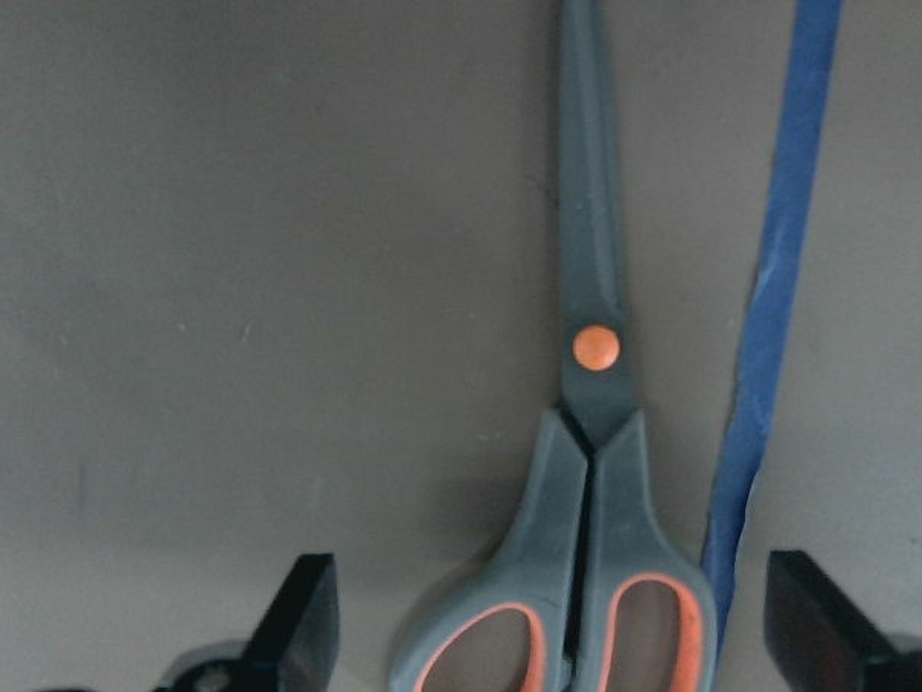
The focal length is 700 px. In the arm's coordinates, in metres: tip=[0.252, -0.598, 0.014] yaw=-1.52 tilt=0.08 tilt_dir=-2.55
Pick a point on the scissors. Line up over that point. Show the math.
Scissors: pixel (584, 541)
Spot straight below the gripper: (545, 618)
Error right in the picture: about 0.010 m
Error up in the picture: about 0.016 m
Picture right, in the arm's axes = (cos(yaw), sin(yaw)) = (cos(-1.52), sin(-1.52)) = (0.051, -0.999)
Picture up, in the arm's axes = (-sin(yaw), cos(yaw)) = (0.999, 0.051)
Move = error right * picture right + error up * picture up = 0.010 * (0.051, -0.999) + 0.016 * (0.999, 0.051) = (0.016, -0.009) m
Target = tip + move = (0.252, -0.598) + (0.016, -0.009) = (0.268, -0.607) m
Length of the move = sqrt(0.016^2 + (-0.009)^2) = 0.018 m
Lined up before the move (within 0.02 m)? 0.018 < 0.02, so yes
